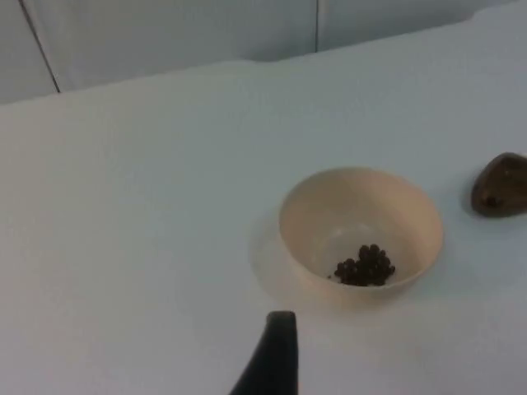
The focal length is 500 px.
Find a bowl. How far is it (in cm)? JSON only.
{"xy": [341, 210], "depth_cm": 51.9}
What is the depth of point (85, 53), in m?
0.694
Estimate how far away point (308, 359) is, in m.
0.437
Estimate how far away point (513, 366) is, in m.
0.426
